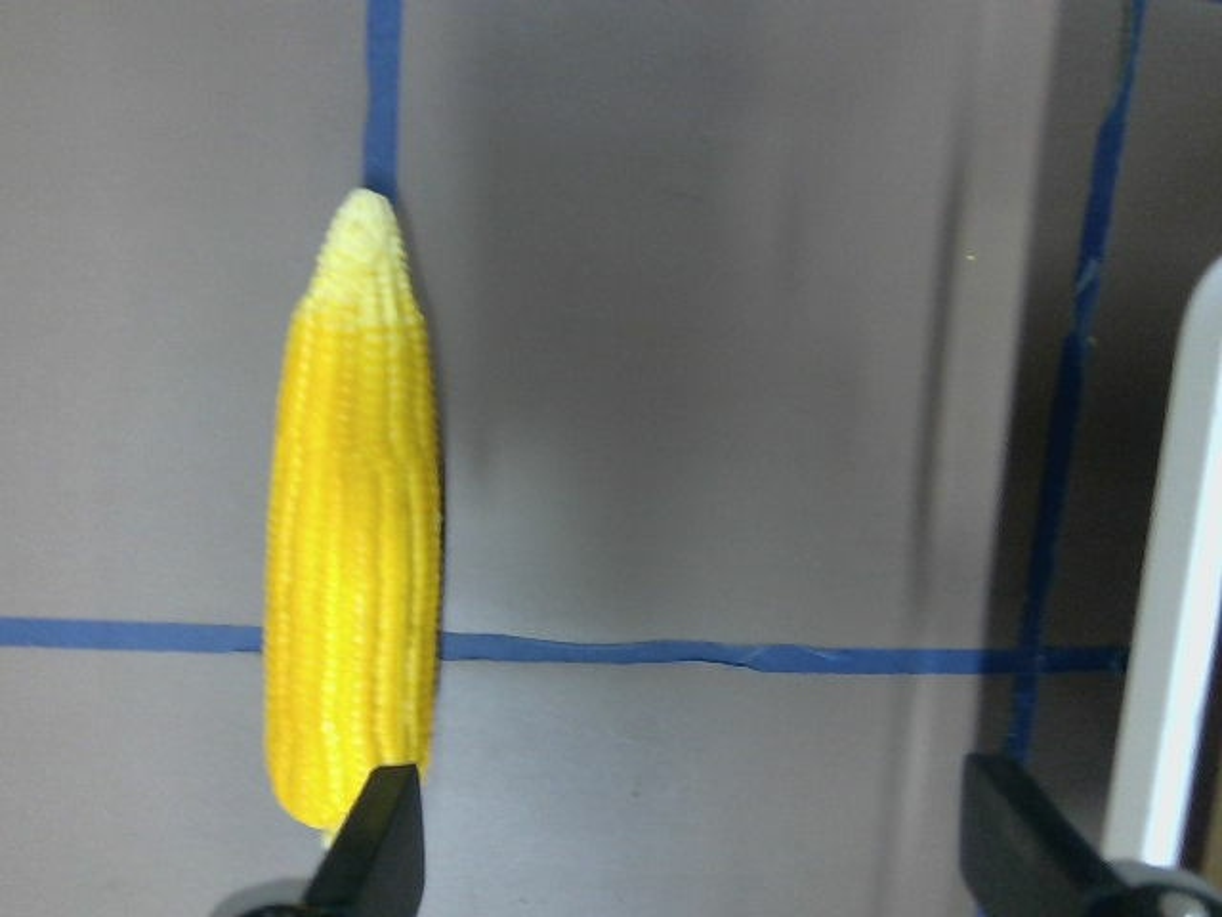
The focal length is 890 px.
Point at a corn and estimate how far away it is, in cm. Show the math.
Pixel: (354, 516)
Edge pixels: (270, 508), (440, 512)
Apparent size = sqrt((440 - 270)^2 + (512 - 508)^2) = 170 px
True size: about 4.7 cm
Distance from the camera = focal length * true size / apparent size = 890 * 4.7 / 170 = 24.6 cm
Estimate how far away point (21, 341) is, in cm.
26.5
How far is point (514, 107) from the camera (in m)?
0.272
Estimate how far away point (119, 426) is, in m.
0.274
